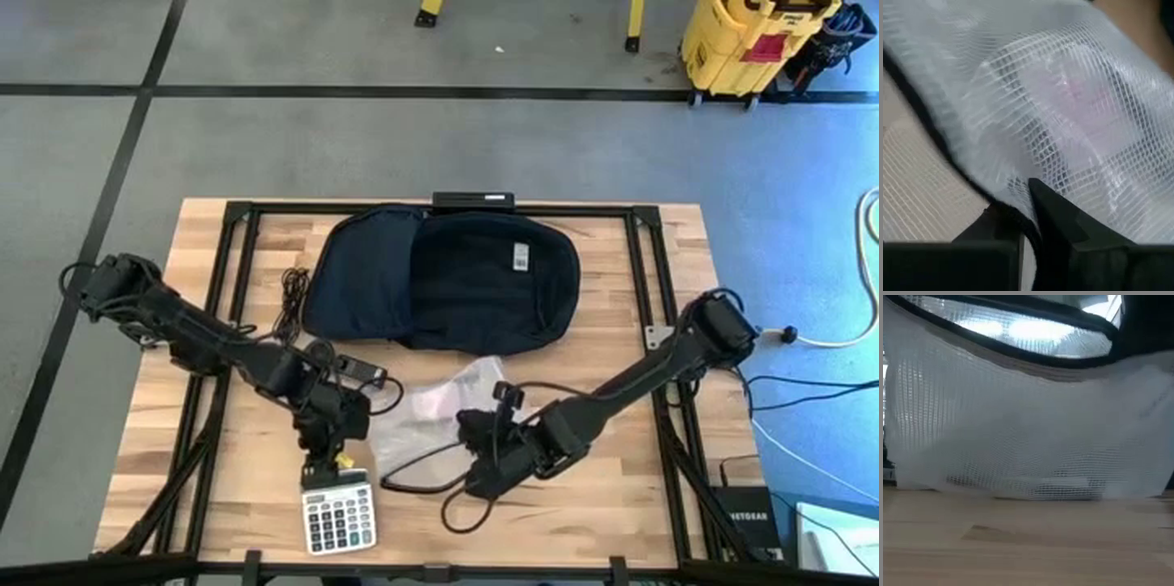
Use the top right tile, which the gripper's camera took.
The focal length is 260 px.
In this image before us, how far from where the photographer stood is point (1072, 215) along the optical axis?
0.073 m

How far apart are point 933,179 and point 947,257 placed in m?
0.175

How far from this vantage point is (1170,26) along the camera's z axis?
246 millimetres

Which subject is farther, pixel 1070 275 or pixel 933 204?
pixel 933 204

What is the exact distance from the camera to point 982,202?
0.197 meters

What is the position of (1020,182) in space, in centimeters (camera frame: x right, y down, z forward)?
(-0.3, 1.4, 9.9)

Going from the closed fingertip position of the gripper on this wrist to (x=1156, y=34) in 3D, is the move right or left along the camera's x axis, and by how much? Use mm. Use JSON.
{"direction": "right", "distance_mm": 120}

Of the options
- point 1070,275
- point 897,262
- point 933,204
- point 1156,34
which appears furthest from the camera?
point 1156,34

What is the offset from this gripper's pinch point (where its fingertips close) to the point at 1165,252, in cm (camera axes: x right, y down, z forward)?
(1.8, -0.5, -7.3)

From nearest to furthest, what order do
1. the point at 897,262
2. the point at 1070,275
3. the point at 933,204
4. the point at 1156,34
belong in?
the point at 897,262 → the point at 1070,275 → the point at 933,204 → the point at 1156,34

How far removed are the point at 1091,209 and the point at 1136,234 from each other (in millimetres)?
38

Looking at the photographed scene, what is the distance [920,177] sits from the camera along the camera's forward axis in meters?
0.195

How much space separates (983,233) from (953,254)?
0.093ft

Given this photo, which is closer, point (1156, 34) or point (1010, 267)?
point (1010, 267)

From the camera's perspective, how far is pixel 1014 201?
0.080 meters

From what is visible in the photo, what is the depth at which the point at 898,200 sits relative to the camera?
0.616 feet

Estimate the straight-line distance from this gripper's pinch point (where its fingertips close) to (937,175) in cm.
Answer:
11.2

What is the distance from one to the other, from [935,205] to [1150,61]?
0.725 ft

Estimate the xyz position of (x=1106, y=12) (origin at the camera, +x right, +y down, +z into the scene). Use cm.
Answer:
(7.4, -12.7, 25.7)

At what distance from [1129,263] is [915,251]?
30 mm

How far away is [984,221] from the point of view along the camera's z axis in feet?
0.218

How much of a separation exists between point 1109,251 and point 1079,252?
0.012 metres

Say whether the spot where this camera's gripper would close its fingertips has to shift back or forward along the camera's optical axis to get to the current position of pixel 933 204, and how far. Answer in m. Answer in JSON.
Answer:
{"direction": "forward", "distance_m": 0.081}

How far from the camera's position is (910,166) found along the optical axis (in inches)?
7.70

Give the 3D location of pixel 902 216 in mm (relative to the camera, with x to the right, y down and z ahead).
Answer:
(-93, 52, 185)

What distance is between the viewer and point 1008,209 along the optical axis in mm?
74

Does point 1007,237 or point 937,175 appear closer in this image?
point 1007,237
